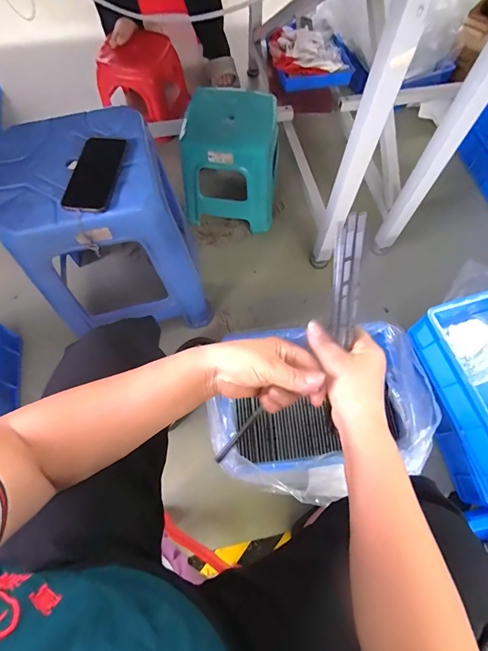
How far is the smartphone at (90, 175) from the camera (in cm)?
57.4
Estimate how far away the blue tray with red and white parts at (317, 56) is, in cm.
106.8
